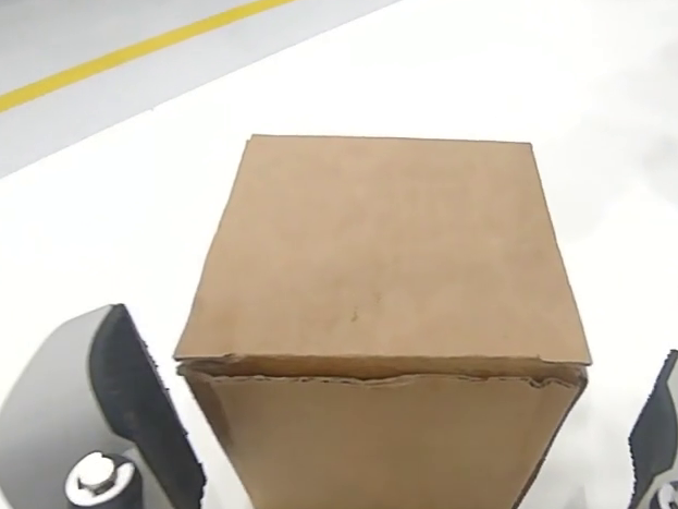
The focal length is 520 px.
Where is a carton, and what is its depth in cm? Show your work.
Pixel: (385, 327)
Opposite edges: (186, 322), (583, 332)
Size in pixels = √((583 - 186)² + (332 - 322)²) = 397 px
True size ≈ 8.1 cm
Depth = focal length × true size / size in pixels = 520 × 8.1 / 397 = 10.6 cm
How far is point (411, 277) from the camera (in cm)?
11.4
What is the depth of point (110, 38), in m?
1.711
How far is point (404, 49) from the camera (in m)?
0.351
